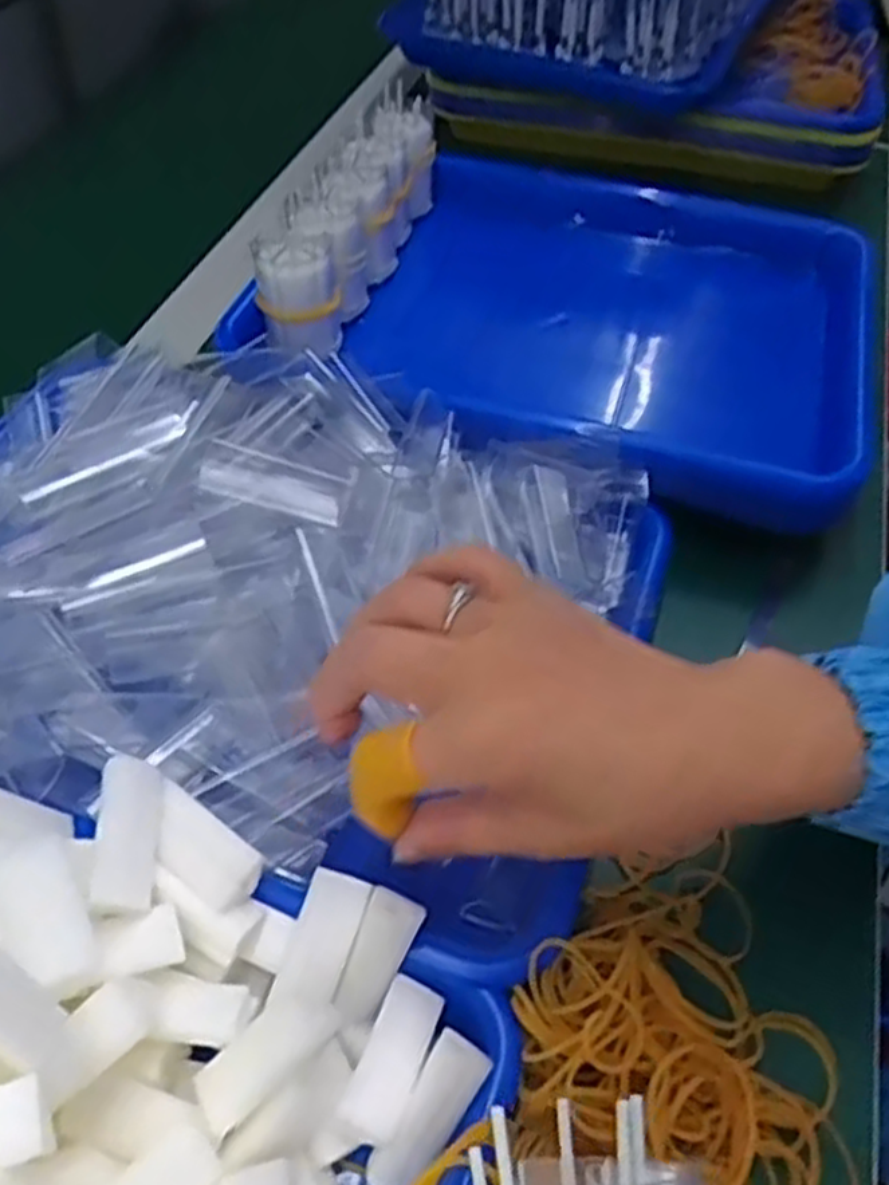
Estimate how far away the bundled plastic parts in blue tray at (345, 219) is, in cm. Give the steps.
Opposite edges: (432, 114), (269, 336)
Physical span ≈ 15.6 cm
Span in the image = sqrt((432 - 269)^2 + (336 - 114)^2) = 275 px
Focal length ≈ 950 px
Depth = focal length * physical span / span in the image = 950 * 15.6 / 275 = 53.9 cm
